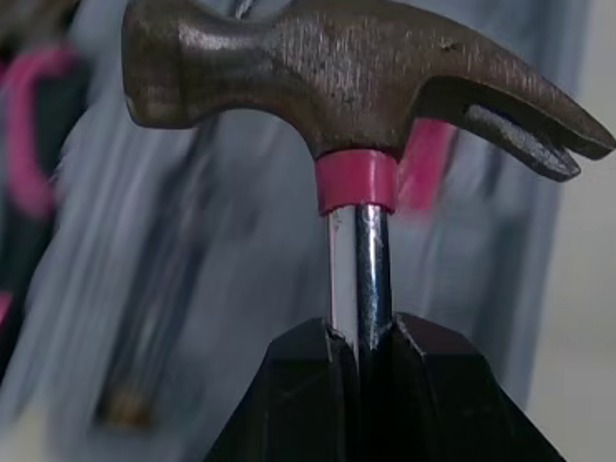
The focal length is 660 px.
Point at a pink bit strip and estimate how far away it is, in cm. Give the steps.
Pixel: (352, 176)
Edge pixels: (318, 183), (395, 178)
Size in the image = sqrt((395 - 318)^2 + (183 - 178)^2) = 77 px
Real size: about 1.2 cm
Depth = focal length * real size / size in the image = 660 * 1.2 / 77 = 10.3 cm
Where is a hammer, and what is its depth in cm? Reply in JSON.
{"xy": [344, 65], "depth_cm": 9.7}
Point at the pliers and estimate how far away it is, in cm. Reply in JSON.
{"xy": [9, 47], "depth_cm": 17.8}
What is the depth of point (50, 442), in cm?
16.2
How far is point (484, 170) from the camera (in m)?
0.19
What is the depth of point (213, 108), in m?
0.10
